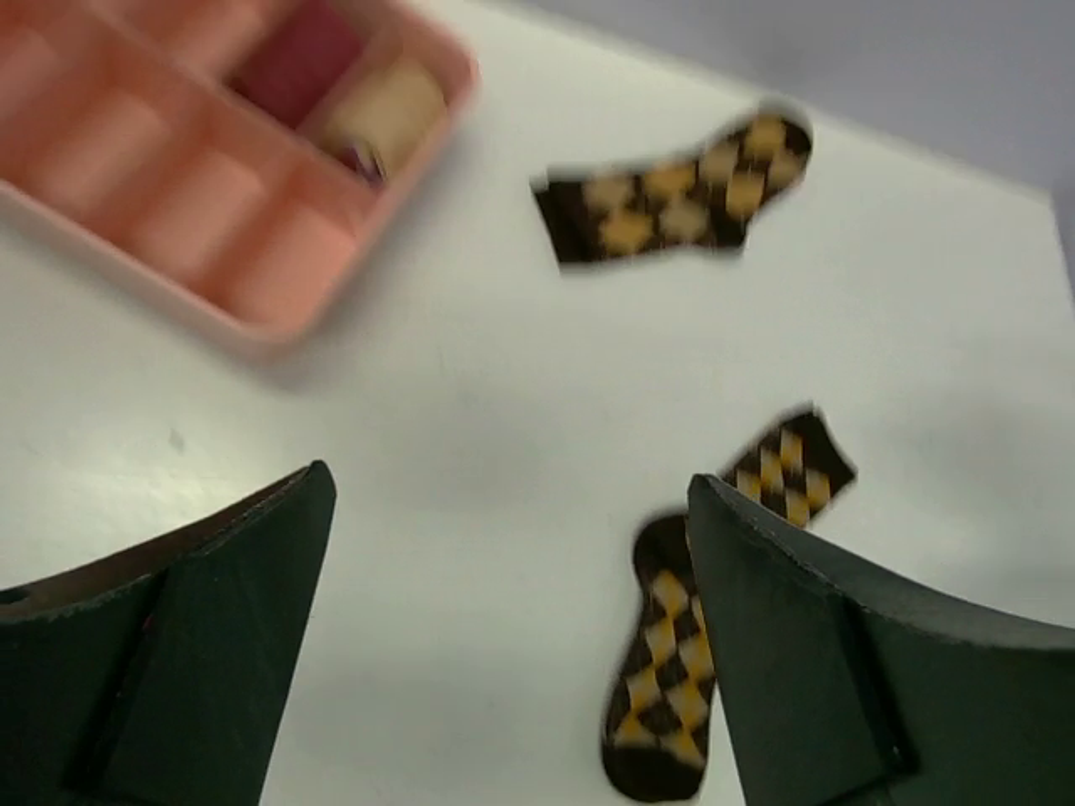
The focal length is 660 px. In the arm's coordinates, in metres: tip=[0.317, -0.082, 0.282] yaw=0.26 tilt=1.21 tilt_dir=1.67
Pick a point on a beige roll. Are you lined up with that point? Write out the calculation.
Beige roll: pixel (382, 121)
Spot straight below the gripper: (347, 559)
Offset right in the image ≈ -0.013 m, after correcting for the viewing angle (in raw pixels, the point is right of the landing spot)
Offset up in the image ≈ 0.253 m
Image right, in the arm's axes = (cos(yaw), sin(yaw)) = (cos(0.26), sin(0.26)) = (0.966, 0.257)
Image up, in the arm's axes = (-sin(yaw), cos(yaw)) = (-0.257, 0.966)
Move = offset right × image right + offset up × image up = -0.013 × (0.966, 0.257) + 0.253 × (-0.257, 0.966) = (-0.078, 0.241) m
Target = tip + move = (0.317, -0.082) + (-0.078, 0.241) = (0.239, 0.159) m
Length of the move = √((-0.078)² + 0.241²) = 0.253 m
Lined up (within 0.02 m)? 0.253 ≥ 0.02, so no
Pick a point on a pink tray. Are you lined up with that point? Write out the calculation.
Pink tray: pixel (136, 163)
Spot straight below the gripper: (347, 559)
Offset right in the image ≈ -0.139 m
Offset up in the image ≈ 0.202 m
Image right, in the arm's axes = (cos(yaw), sin(yaw)) = (cos(0.26), sin(0.26)) = (0.966, 0.257)
Image up, in the arm's axes = (-sin(yaw), cos(yaw)) = (-0.257, 0.966)
Move = offset right × image right + offset up × image up = -0.139 × (0.966, 0.257) + 0.202 × (-0.257, 0.966) = (-0.186, 0.159) m
Target = tip + move = (0.317, -0.082) + (-0.186, 0.159) = (0.131, 0.077) m
Length of the move = √((-0.186)² + 0.159²) = 0.245 m
Lined up (within 0.02 m)? 0.245 ≥ 0.02, so no
